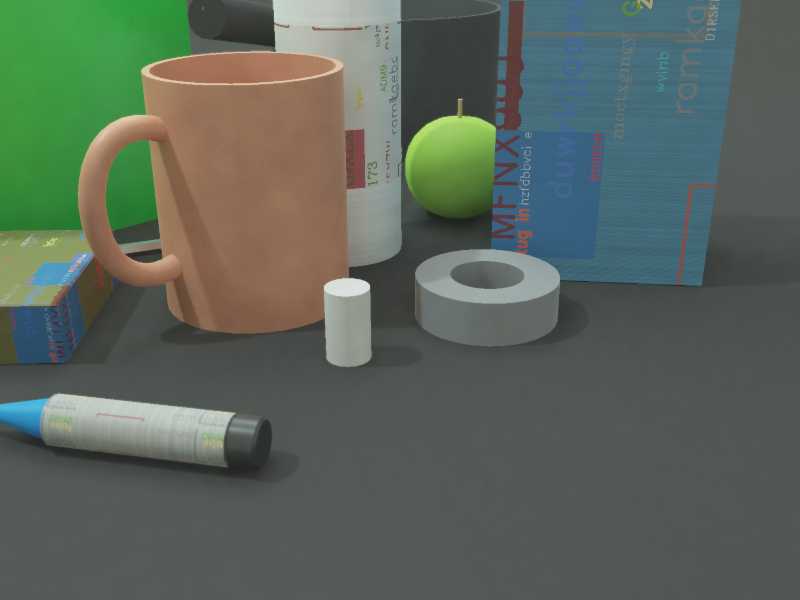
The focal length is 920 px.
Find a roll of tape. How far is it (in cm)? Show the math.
Location: (486, 308)
Opposite edges: (415, 297), (558, 297)
Apparent size = 558 - 415 = 143 px
True size ≈ 6.0 cm
Distance = focal length · true size / apparent size = 920 · 6.0 / 143 = 38.6 cm
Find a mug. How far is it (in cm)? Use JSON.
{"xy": [235, 188], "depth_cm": 35.9}
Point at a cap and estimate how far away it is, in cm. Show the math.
Location: (347, 322)
Opposite edges: (347, 278), (347, 366)
Apparent size = 366 - 278 = 88 px
True size ≈ 3.4 cm
Distance = focal length · true size / apparent size = 920 · 3.4 / 88 = 35.5 cm
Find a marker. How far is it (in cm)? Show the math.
Location: (145, 430)
Opposite edges: (132, 455), (138, 402)
Apparent size = √((138 - 132)² + (455 - 402)²) = 53 px
True size ≈ 1.7 cm
Distance = focal length · true size / apparent size = 920 · 1.7 / 53 = 29.5 cm
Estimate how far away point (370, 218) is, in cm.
44.8
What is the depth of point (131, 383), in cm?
34.5
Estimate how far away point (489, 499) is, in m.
0.278
